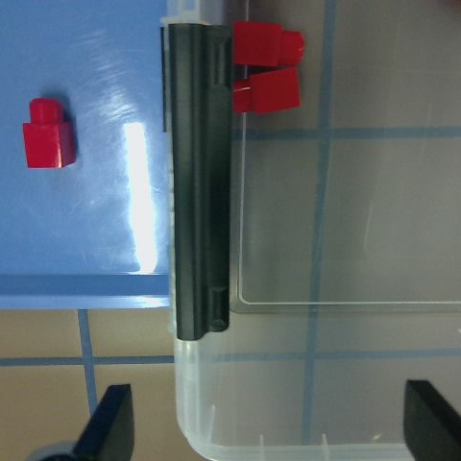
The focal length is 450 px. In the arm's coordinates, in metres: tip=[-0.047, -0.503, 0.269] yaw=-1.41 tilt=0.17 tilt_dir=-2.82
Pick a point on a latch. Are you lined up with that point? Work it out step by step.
Latch: at (200, 183)
Spot straight below the gripper: (237, 210)
Error right in the image ~ -0.025 m
Error up in the image ~ 0.057 m
Image right, in the arm's axes = (cos(yaw), sin(yaw)) = (cos(-1.41), sin(-1.41)) = (0.160, -0.987)
Image up, in the arm's axes = (-sin(yaw), cos(yaw)) = (0.987, 0.160)
Move = error right * image right + error up * image up = -0.025 * (0.160, -0.987) + 0.057 * (0.987, 0.160) = (0.052, 0.034) m
New position = tip + move = (-0.047, -0.503) + (0.052, 0.034) = (0.005, -0.469) m
Distance to move = sqrt(0.052**2 + 0.034**2) = 0.062 m
Lined up (within 0.02 m)? 0.062 >= 0.02, so no
